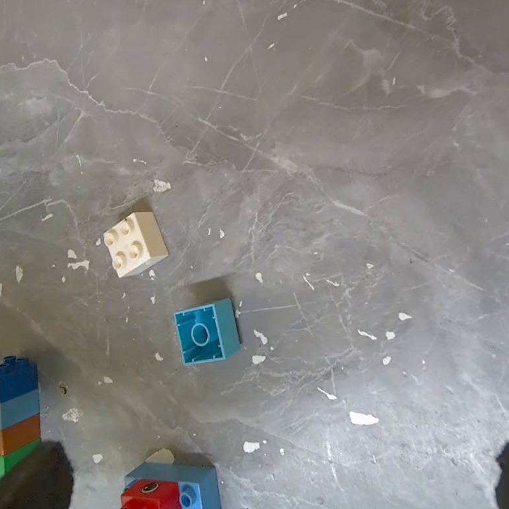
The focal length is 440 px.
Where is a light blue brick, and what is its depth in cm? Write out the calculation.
Position in the image: (208, 323)
Edges: (179, 339), (236, 327)
Apparent span = √((236 - 179)² + (339 - 327)²) = 58 px
Actual span ≈ 3.8 cm
Distance from the camera = focal length × actual span / apparent span = 440 × 3.8 / 58 = 28.8 cm
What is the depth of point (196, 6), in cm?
30.2
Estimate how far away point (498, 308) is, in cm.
22.7
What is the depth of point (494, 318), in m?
0.228
